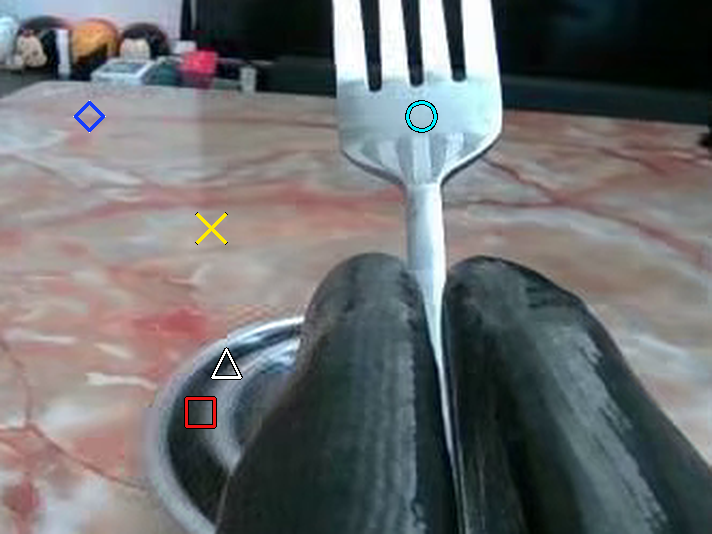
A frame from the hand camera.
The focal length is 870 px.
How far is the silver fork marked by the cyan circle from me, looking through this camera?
about 0.123 m
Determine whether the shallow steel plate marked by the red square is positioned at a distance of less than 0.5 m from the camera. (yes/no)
yes
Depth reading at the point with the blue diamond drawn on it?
about 0.859 m
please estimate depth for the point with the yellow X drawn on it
about 0.585 m
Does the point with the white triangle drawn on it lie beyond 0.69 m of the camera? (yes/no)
no
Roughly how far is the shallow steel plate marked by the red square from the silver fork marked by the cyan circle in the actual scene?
about 0.200 m
